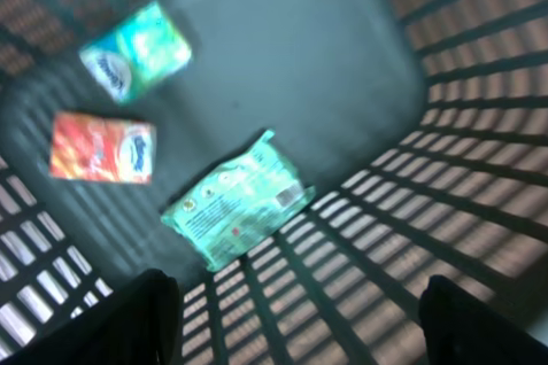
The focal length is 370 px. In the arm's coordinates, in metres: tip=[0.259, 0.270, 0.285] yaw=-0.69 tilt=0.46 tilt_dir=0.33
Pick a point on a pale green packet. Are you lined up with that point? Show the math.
Pale green packet: at (252, 194)
Going straight down, the gripper lands at: (224, 180)
Gap right in the image ≈ 0.024 m
Gap up in the image ≈ -0.014 m
Image right, in the arm's axes = (cos(yaw), sin(yaw)) = (cos(-0.69), sin(-0.69)) = (0.771, -0.637)
Image up, in the arm's axes = (-sin(yaw), cos(yaw)) = (0.637, 0.771)
Move = gap right × image right + gap up × image up = 0.024 × (0.771, -0.637) + (-0.014) × (0.637, 0.771) = (0.010, -0.026) m
New position = tip + move = (0.259, 0.270) + (0.010, -0.026) = (0.269, 0.244) m
Length of the move = √(0.010² + (-0.026)²) = 0.028 m
Lined up (within 0.02 m)? 0.028 ≥ 0.02, so no
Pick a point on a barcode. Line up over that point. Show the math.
Barcode: at (292, 193)
Going straight down, the gripper lands at: (224, 180)
Gap right in the image ≈ 0.063 m
Gap up in the image ≈ -0.013 m
Image right, in the arm's axes = (cos(yaw), sin(yaw)) = (cos(-0.69), sin(-0.69)) = (0.771, -0.637)
Image up, in the arm's axes = (-sin(yaw), cos(yaw)) = (0.637, 0.771)
Move = gap right × image right + gap up × image up = 0.063 × (0.771, -0.637) + (-0.013) × (0.637, 0.771) = (0.040, -0.050) m
New position = tip + move = (0.259, 0.270) + (0.040, -0.050) = (0.299, 0.220) m
Length of the move = √(0.040² + (-0.050)²) = 0.064 m
Lined up before the move (within 0.02 m)? 0.064 ≥ 0.02, so no
